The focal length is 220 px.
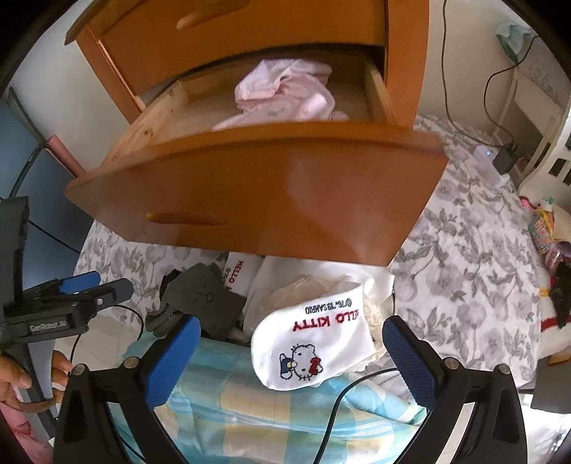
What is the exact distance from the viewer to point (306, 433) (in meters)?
0.150

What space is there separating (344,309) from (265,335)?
81 mm

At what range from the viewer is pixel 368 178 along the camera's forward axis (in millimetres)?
102

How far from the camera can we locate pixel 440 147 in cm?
7.5

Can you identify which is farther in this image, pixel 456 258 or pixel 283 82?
pixel 456 258

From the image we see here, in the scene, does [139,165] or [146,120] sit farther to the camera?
[146,120]

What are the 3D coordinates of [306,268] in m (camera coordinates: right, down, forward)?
(0.021, 0.021, 0.273)

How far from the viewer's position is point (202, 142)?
102mm

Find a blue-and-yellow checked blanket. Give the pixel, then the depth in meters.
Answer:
[271,410], 0.154 meters

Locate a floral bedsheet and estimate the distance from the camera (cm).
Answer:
(471, 257), 29.3 cm

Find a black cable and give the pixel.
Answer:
(337, 404)

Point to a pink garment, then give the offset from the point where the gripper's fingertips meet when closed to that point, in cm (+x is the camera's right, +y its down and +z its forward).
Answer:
(286, 93), offset (-0.6, -25.2, 11.3)

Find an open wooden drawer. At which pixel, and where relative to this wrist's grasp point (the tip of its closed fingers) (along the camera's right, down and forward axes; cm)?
[257,200], offset (-2.2, -7.0, 1.0)

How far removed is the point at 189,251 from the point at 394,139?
40.4 cm

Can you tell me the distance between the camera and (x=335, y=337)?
19.2 cm

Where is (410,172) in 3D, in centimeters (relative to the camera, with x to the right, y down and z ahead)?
(5.9, -3.8, 9.0)

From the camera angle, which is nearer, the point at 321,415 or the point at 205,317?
the point at 321,415

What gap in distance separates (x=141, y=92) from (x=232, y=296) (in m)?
0.375

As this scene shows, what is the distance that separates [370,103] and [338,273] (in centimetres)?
22.1

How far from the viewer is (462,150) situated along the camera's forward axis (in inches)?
15.20

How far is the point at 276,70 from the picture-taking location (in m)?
0.223

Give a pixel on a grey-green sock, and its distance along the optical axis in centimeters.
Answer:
[200, 300], 25.5 centimeters

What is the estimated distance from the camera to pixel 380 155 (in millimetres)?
86
